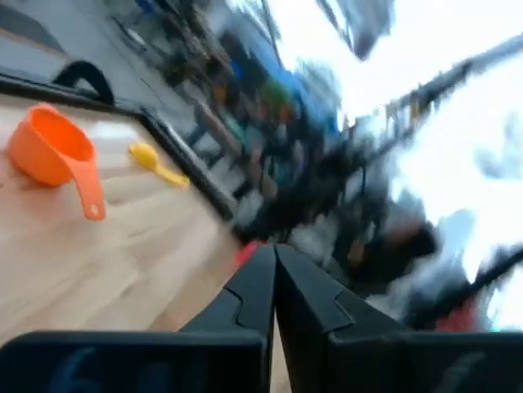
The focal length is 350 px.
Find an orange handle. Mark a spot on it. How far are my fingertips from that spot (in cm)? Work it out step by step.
Where the fingertips would meet: at (276, 261), depth ≈ 11.0 cm
Orange handle: at (83, 169), depth ≈ 36.0 cm
Forward = object depth - fingertip depth = 36.0 - 11.0 = 25.0 cm
Right of the fingertips ≈ -17.5 cm
Down from the fingertips ≈ -4.9 cm
Straight-line distance = sqrt(forward^2 + right^2 + down^2) = sqrt(25.0^2 + (-17.5)^2 + (-4.9)^2) = 30.9 cm
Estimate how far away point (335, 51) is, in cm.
487.0
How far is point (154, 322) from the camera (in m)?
0.361
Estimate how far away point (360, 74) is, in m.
4.620
